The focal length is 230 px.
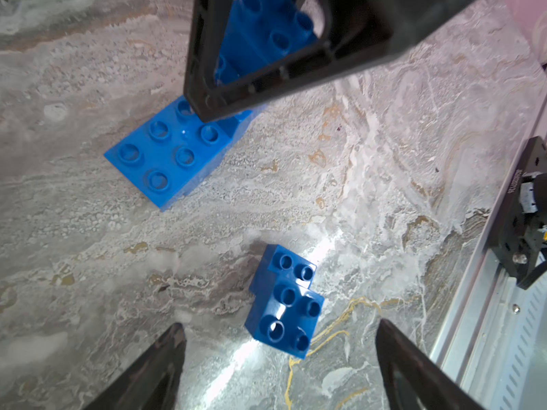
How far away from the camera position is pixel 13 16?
0.426 feet

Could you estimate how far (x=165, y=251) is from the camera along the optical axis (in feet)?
0.462

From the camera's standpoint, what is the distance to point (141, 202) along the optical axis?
0.140 meters

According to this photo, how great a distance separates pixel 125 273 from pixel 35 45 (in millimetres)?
129

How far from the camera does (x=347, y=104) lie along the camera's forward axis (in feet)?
0.677

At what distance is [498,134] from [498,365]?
10.19 inches

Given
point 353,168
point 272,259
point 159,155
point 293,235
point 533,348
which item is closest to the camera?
point 159,155

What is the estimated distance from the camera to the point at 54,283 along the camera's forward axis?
0.122 metres

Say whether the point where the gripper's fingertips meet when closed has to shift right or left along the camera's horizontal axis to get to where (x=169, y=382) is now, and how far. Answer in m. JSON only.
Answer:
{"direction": "left", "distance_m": 0.041}

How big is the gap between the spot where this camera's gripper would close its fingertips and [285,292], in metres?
0.029

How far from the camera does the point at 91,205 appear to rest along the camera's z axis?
0.131 metres

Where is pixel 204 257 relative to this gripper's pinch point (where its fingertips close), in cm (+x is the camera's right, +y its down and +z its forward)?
(-4.7, -1.8, 5.2)

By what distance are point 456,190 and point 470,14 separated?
9.96 inches

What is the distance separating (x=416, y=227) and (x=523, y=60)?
1.221 ft

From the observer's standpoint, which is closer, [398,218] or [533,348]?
[398,218]

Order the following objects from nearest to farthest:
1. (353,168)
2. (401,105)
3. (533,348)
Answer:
1. (353,168)
2. (401,105)
3. (533,348)

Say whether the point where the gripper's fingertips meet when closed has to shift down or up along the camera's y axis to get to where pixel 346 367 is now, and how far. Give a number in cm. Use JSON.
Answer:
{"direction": "down", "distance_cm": 6.5}

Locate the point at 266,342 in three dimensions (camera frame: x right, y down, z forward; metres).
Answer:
(-0.003, 0.064, 0.116)

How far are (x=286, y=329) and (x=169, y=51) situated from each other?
17.9 centimetres

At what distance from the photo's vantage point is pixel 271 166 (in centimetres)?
17.2

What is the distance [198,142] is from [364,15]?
0.087 metres

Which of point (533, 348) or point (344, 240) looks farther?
point (533, 348)

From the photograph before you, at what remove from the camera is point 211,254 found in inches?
5.89

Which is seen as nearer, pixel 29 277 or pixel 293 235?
pixel 29 277

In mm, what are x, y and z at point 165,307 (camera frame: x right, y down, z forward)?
(-62, 56, 137)

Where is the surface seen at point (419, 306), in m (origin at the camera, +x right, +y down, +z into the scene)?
(0.133, 0.086, 0.205)

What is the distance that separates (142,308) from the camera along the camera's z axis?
13.3 cm
